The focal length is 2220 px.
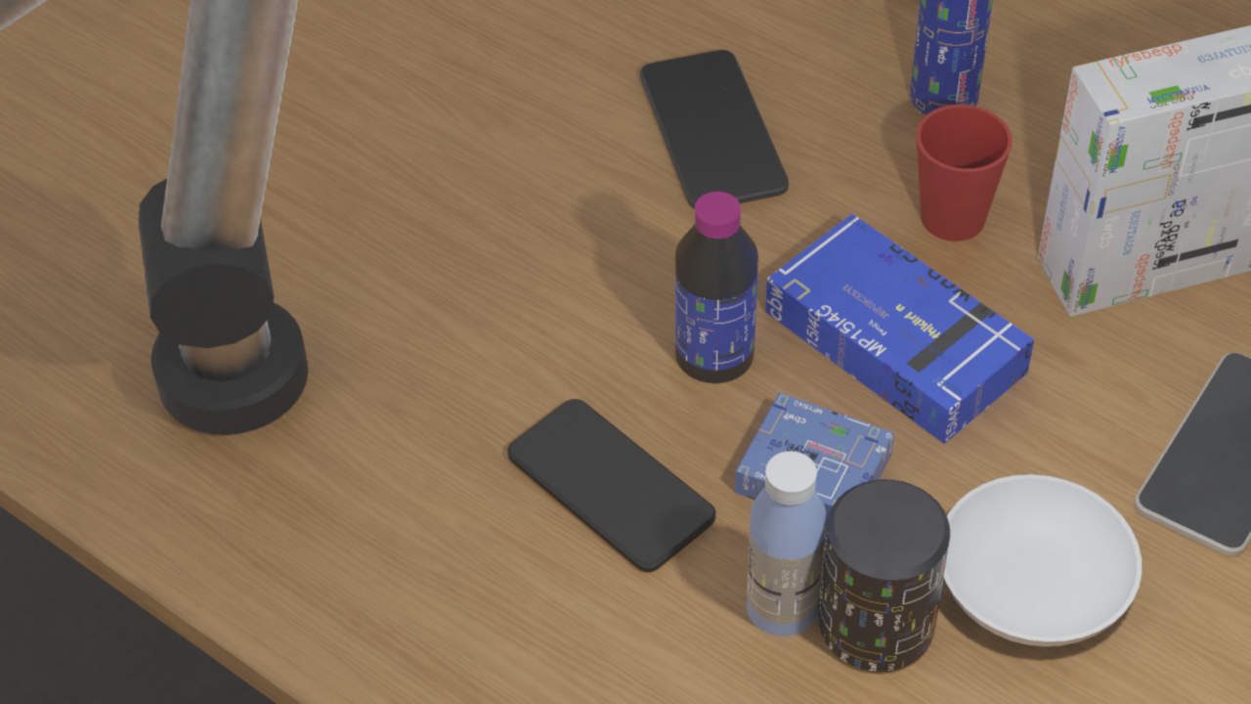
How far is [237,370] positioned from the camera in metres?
1.50

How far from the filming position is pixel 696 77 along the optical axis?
1.73 m

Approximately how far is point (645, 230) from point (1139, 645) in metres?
0.48

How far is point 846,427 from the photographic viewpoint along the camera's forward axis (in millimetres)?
1486

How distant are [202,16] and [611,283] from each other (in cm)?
42.2

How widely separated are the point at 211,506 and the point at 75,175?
1.121 ft

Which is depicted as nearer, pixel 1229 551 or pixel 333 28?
pixel 1229 551

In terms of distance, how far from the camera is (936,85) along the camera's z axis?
1.68 m

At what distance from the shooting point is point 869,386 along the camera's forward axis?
5.046 ft

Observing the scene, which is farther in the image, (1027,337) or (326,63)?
(326,63)

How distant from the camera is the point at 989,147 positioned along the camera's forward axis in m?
1.61

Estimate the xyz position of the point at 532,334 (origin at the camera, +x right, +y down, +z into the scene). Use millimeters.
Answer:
(-66, -12, 1577)

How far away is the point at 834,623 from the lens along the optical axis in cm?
137.6

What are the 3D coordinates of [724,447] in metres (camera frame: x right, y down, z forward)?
(0.067, 0.065, 1.510)

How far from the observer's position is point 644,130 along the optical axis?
170.8 cm

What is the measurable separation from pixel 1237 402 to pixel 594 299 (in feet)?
1.49
